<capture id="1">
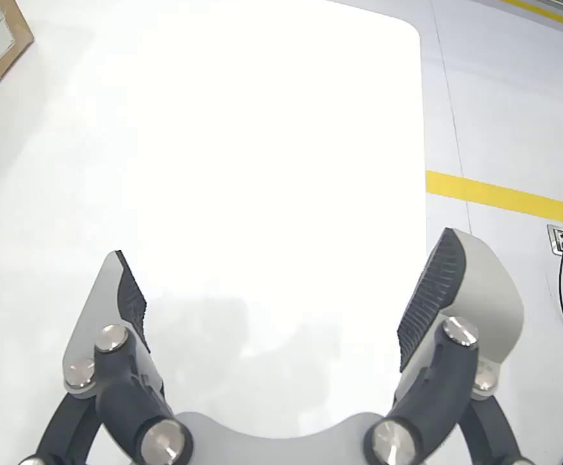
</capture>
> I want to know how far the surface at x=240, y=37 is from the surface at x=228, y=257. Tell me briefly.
They're about 0.253 m apart.
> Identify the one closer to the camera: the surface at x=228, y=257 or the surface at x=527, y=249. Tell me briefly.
The surface at x=228, y=257 is closest.
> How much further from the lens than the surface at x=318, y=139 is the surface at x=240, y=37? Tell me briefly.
Around 0.045 m deeper.
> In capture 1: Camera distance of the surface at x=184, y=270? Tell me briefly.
Depth: 0.233 m.
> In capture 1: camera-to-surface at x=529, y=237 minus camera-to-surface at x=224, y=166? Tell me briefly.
Around 0.742 m deeper.
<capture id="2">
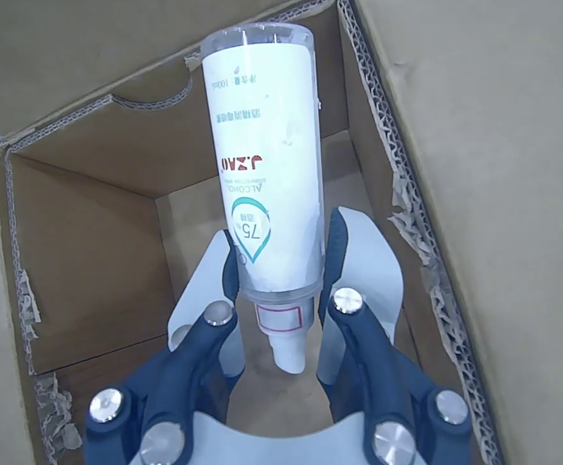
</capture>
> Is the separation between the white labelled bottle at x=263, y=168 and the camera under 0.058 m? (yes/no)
No
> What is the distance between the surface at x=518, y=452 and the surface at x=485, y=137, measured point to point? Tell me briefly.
They're about 0.117 m apart.
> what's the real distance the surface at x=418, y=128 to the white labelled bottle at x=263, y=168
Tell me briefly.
About 0.074 m apart.
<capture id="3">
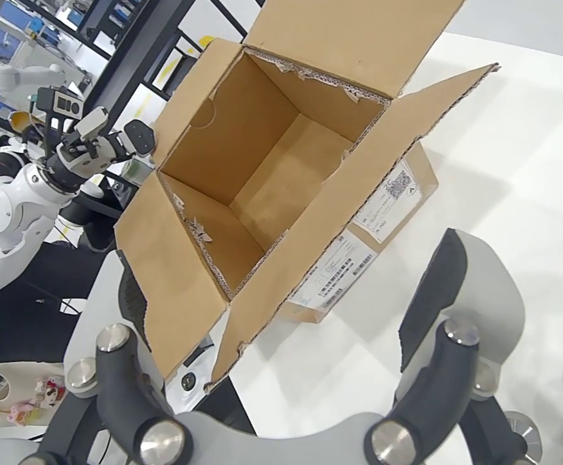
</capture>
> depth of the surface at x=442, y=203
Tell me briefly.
The surface at x=442, y=203 sits about 0.352 m away.
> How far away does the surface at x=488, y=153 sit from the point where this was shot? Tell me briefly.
About 0.332 m from the camera.
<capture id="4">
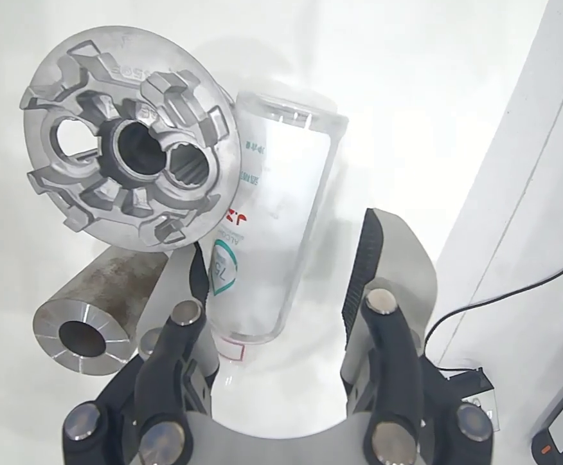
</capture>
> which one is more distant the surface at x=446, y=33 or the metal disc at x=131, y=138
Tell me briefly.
The surface at x=446, y=33 is the farther one.
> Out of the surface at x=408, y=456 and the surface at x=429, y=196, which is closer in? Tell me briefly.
The surface at x=408, y=456, by the look of it.
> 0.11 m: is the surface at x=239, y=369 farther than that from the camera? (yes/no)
Yes
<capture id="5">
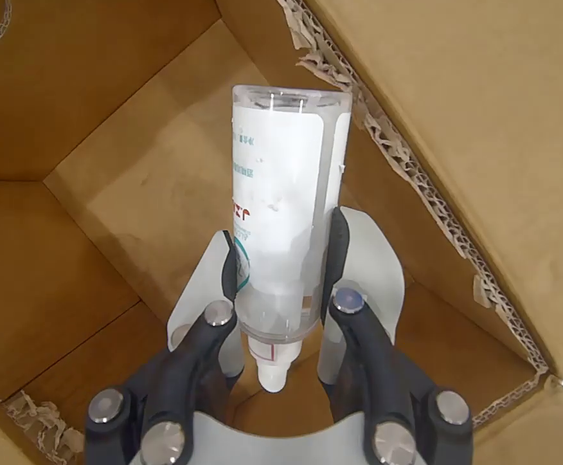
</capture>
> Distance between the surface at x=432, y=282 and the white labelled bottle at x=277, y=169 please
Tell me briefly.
It comes to 0.180 m.
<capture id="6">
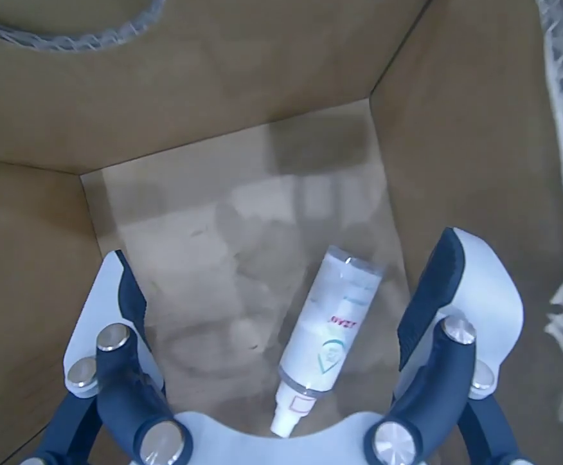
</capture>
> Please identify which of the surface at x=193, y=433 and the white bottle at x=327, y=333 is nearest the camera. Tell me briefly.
The surface at x=193, y=433, by the look of it.
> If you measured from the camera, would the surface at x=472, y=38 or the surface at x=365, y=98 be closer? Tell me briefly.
Pretty sure it's the surface at x=472, y=38.
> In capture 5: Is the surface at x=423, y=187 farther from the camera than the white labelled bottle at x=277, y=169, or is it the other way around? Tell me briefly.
The surface at x=423, y=187 is the farther one.
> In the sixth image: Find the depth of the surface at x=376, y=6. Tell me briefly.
I'd say 0.103 m.
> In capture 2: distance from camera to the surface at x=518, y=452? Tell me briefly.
Looks like 0.107 m.
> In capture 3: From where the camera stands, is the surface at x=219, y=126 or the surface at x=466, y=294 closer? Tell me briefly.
Should be the surface at x=466, y=294.
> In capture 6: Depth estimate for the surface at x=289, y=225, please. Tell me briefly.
The camera is 0.222 m from the surface at x=289, y=225.
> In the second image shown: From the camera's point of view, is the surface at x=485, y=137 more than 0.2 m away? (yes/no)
No
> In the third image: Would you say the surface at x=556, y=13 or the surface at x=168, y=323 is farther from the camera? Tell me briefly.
The surface at x=556, y=13 sits farther back.
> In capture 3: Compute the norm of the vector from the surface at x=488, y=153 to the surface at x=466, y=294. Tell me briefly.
The distance is about 0.335 m.
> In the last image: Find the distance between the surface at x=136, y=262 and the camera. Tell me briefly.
0.233 m.
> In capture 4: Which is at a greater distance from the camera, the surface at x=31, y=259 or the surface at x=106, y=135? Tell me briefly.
The farther one is the surface at x=31, y=259.
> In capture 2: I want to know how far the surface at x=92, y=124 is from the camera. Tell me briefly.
0.196 m, roughly.
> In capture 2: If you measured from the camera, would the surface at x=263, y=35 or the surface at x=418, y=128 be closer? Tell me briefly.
The surface at x=263, y=35, it seems.
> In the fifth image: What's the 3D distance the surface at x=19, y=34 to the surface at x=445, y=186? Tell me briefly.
About 0.217 m.
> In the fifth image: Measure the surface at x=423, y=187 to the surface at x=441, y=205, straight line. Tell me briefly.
approx 0.011 m
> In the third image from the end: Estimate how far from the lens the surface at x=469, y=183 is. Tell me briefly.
Close to 0.132 m.
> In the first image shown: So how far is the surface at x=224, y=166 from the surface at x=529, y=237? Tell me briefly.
That's roughly 1.175 m.
